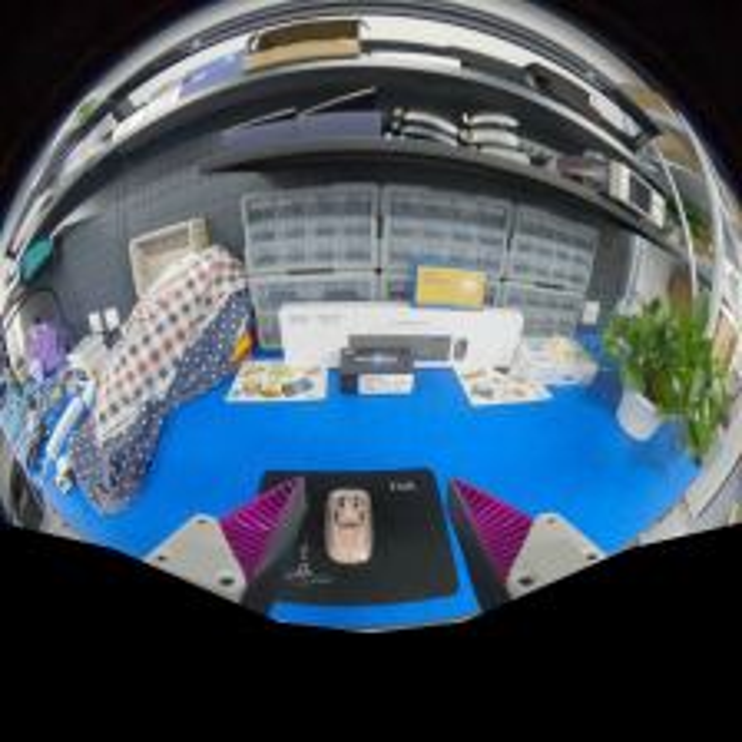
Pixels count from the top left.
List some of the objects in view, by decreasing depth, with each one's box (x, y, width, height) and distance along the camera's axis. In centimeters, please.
- sticker sheet: [225, 361, 103, 40]; 60.9 cm
- sticker sheet: [454, 368, 99, 39]; 60.1 cm
- white keyboard box: [278, 301, 245, 67]; 59.9 cm
- white tissue box: [510, 338, 86, 46]; 58.0 cm
- small black box: [341, 348, 73, 46]; 55.6 cm
- yellow box: [411, 262, 76, 46]; 54.4 cm
- polka dot cloth: [96, 245, 149, 199]; 47.2 cm
- pink computer mouse: [325, 490, 46, 73]; 34.1 cm
- black mouse pad: [262, 470, 195, 136]; 29.8 cm

